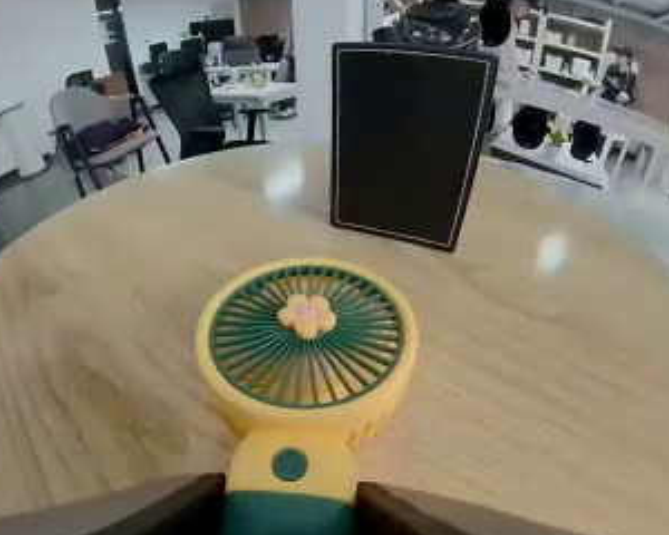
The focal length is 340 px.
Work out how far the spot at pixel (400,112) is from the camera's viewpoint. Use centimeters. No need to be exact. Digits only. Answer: 18
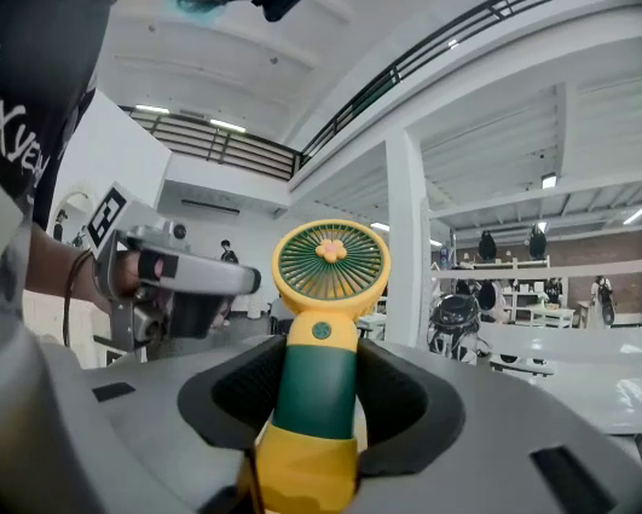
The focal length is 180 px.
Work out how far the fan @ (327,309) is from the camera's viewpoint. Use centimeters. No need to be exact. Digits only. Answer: 10
